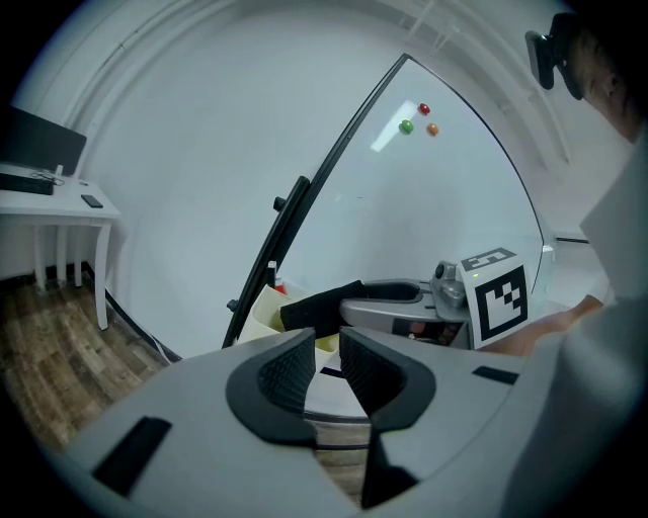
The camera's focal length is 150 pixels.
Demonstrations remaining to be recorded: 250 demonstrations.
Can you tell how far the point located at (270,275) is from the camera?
8.1 in.
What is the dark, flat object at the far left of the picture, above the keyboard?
It is a black computer monitor.
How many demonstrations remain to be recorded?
250 demonstrations.
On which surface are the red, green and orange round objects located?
On the whiteboard.
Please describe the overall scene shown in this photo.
The photo shows a white-walled room with a wood-patterned floor, a whiteboard in the centre and a white desk on the left. A person wearing a headset stands at the right, near a gripper device bearing a black-and-white square marker pattern. The dark jaws of another gripper are visible in the foreground.
